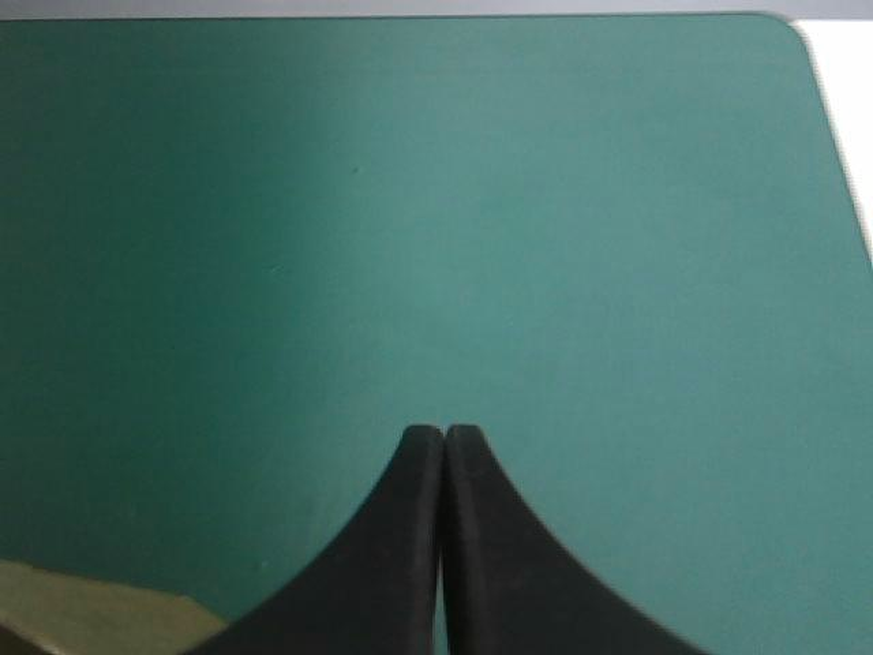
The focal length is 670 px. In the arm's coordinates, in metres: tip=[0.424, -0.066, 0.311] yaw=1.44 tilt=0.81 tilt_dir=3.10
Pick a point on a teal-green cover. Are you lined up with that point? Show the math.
Teal-green cover: pixel (295, 239)
Spot straight below the gripper: (479, 566)
Offset right in the picture ≈ -0.111 m
Offset up in the picture ≈ 0.188 m
Picture right, in the arm's axes = (cos(yaw), sin(yaw)) = (cos(1.44), sin(1.44)) = (0.130, 0.991)
Picture up, in the arm's axes = (-sin(yaw), cos(yaw)) = (-0.991, 0.130)
Move = offset right × picture right + offset up × picture up = -0.111 × (0.130, 0.991) + 0.188 × (-0.991, 0.130) = (-0.201, -0.086) m
Goal = tip + move = (0.424, -0.066) + (-0.201, -0.086) = (0.223, -0.152) m
Length of the move = √((-0.201)² + (-0.086)²) = 0.219 m
Lined up (within 0.02 m)? 0.219 ≥ 0.02, so no
